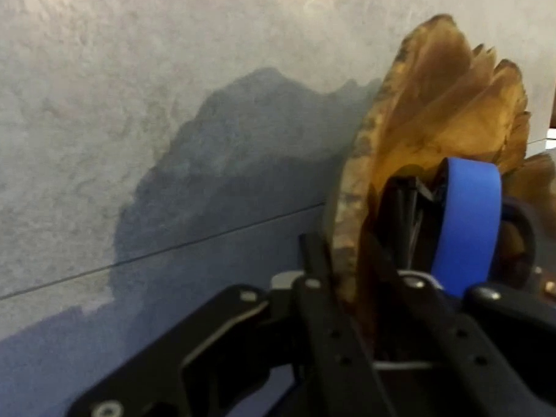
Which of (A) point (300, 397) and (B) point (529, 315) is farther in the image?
(B) point (529, 315)

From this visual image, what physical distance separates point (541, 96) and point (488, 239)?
0.421 meters

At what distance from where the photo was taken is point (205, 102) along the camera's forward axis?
6.85 inches

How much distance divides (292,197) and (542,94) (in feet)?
1.492

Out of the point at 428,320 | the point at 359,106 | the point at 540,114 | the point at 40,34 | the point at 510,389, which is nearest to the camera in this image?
the point at 510,389

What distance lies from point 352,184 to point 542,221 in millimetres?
141

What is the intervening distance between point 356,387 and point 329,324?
23 mm

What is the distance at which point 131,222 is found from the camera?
0.519ft

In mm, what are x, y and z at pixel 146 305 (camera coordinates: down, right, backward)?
(37, -50, -168)

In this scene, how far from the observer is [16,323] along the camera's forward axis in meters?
0.133

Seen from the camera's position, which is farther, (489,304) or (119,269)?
(119,269)

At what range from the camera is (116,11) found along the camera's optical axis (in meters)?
0.141

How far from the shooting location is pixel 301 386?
0.092 meters

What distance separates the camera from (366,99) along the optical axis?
0.261 meters

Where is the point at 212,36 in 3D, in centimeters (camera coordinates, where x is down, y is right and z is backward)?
(-6.6, -2.5, -17.1)

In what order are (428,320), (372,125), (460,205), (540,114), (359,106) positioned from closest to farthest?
(428,320)
(372,125)
(460,205)
(359,106)
(540,114)

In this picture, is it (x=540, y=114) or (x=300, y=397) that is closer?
(x=300, y=397)

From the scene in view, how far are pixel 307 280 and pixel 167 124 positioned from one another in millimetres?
79

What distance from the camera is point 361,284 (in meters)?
0.146

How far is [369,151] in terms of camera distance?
0.479 feet

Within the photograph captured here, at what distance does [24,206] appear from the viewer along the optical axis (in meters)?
0.130

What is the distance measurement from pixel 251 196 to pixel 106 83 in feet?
0.268

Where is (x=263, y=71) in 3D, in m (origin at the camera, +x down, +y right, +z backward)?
(-0.059, -0.007, -0.195)
